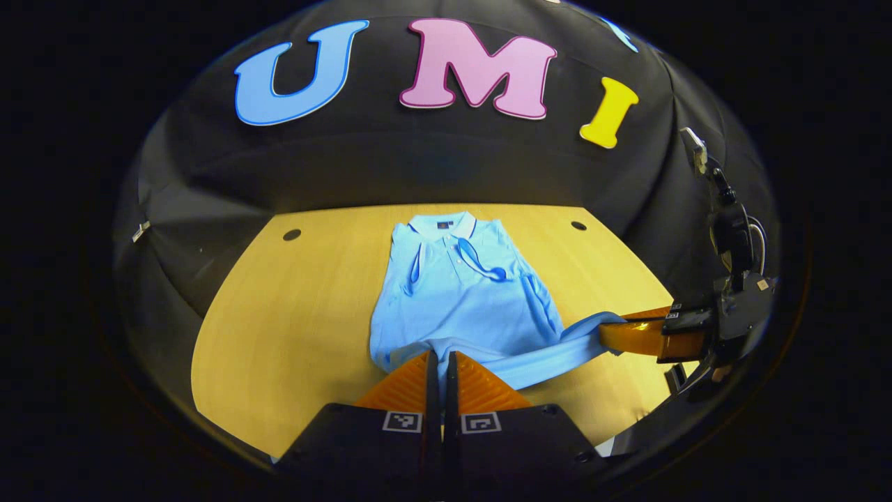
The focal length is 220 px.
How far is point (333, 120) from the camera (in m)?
0.350
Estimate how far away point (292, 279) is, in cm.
37.8
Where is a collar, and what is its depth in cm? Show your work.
Pixel: (422, 224)
Endpoints: (409, 226), (475, 224)
Apparent span = √((475 - 409)² + (226 - 224)²) = 66 px
Physical span ≈ 16.7 cm
Distance = focal length · physical span / apparent span = 220 · 16.7 / 66 = 55.7 cm
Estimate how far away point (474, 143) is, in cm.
46.7
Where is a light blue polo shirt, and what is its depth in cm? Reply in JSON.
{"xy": [465, 302], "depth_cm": 36.7}
